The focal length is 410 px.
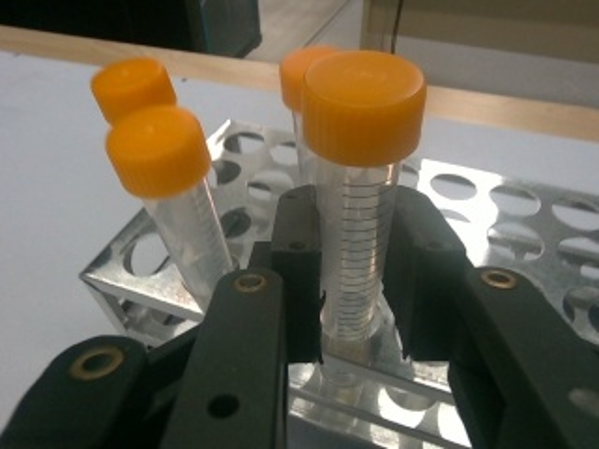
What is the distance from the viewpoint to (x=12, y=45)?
1.686 ft

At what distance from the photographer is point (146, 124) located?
0.091 m

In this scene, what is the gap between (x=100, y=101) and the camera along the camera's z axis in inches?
4.47

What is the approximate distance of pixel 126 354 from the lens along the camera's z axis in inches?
2.30

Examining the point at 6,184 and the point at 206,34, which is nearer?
the point at 6,184

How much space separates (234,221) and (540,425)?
119mm

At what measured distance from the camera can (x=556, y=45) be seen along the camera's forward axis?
1221mm

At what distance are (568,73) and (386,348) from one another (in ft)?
7.680

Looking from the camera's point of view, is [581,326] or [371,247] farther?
[581,326]

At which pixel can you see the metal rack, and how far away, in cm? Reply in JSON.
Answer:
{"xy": [526, 232], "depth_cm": 14.1}

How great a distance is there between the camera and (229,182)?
0.167m

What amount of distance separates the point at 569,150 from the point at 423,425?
268 millimetres

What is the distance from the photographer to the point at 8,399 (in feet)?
0.594

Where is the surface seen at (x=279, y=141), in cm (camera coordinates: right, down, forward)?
(-0.9, -3.8, 18.7)

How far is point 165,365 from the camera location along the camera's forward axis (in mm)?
65

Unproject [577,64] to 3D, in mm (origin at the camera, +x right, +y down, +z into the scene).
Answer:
(1408, -811, 1970)

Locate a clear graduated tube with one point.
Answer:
(356, 246)

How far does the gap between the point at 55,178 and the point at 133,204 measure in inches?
2.73

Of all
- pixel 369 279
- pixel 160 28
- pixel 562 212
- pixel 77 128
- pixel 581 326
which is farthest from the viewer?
pixel 160 28
